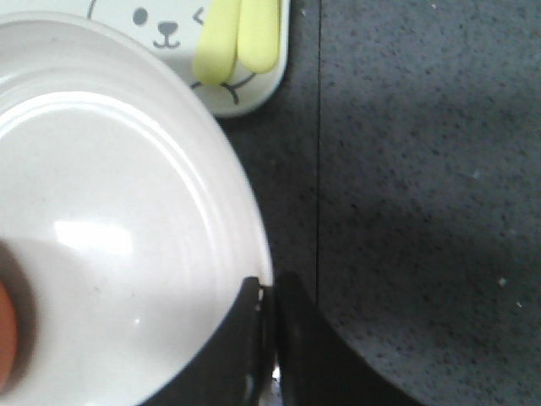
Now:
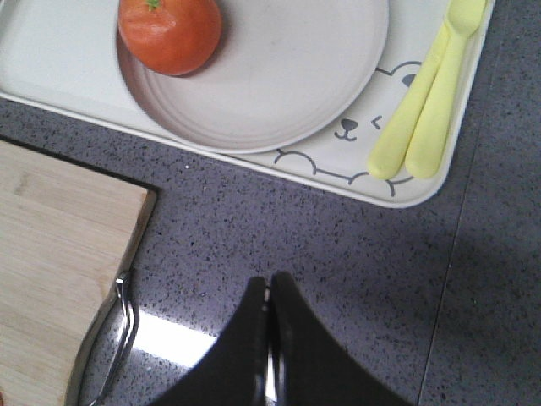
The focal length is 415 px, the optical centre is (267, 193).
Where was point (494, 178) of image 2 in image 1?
[353, 50]
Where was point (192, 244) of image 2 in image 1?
hidden
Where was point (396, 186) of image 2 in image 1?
[237, 90]
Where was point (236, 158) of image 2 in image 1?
hidden
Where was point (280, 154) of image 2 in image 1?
hidden
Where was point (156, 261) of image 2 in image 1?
out of view
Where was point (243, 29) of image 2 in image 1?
out of view
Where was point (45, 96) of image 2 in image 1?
out of view
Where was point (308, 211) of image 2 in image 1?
hidden
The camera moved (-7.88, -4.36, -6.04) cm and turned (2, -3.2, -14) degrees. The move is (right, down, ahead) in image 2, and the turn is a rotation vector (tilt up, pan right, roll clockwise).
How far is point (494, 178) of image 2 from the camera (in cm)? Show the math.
Match in image 1: (353, 50)
Lens distortion: small
Without the rotation = (353, 50) rotated by (-2, 3.2, 14) degrees = (407, 92)
Disparity in x = 407 − 494 = -87 px
Pixels from centre = 407 − 267 = 140 px
Depth = (focal length × move right − pixels from centre × move ahead) ÷ disparity = (415 × (-7.88) − 140 × (-6.04)) ÷ (-87) = (-3270.2 − (-845.6)) ÷ (-87) = -2424.6 ÷ (-87) = 27.9 cm
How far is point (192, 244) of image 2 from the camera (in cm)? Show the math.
Match in image 1: hidden, so can't triangulate
Depth ≈ 30.3 cm
